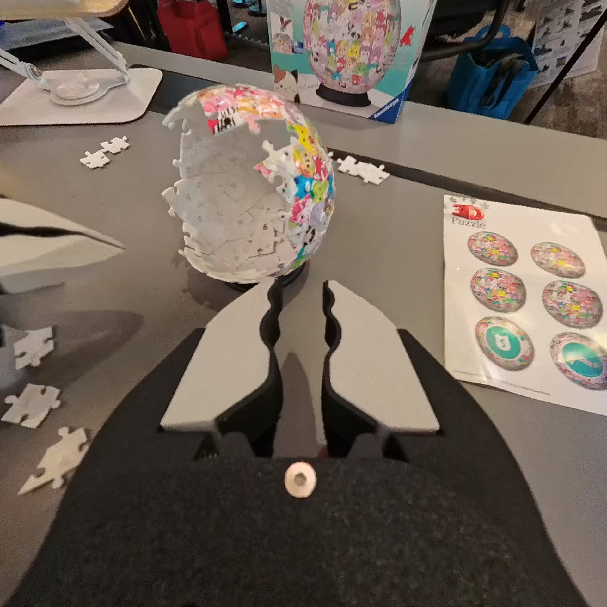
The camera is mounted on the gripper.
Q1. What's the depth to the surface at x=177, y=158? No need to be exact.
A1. 33 cm

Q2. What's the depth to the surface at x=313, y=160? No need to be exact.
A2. 15 cm

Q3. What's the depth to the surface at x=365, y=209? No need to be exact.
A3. 28 cm

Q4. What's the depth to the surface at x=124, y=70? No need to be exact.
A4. 40 cm

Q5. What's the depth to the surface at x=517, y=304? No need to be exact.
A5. 22 cm

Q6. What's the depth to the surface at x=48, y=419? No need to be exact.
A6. 18 cm

